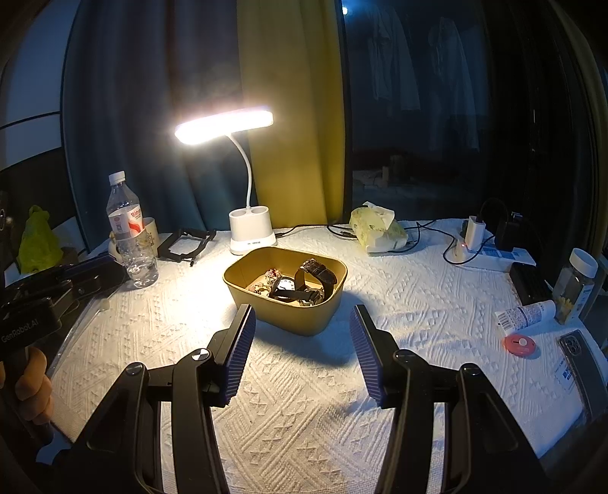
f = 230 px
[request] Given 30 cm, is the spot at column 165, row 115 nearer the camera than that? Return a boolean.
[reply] False
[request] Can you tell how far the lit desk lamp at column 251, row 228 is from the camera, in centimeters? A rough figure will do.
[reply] 50
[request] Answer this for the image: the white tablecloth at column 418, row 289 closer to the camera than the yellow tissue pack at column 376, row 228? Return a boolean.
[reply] True
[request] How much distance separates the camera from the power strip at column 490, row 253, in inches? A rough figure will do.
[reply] 14
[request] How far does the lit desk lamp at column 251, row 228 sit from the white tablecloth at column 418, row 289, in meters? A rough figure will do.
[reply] 0.36
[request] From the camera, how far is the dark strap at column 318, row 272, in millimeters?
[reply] 286
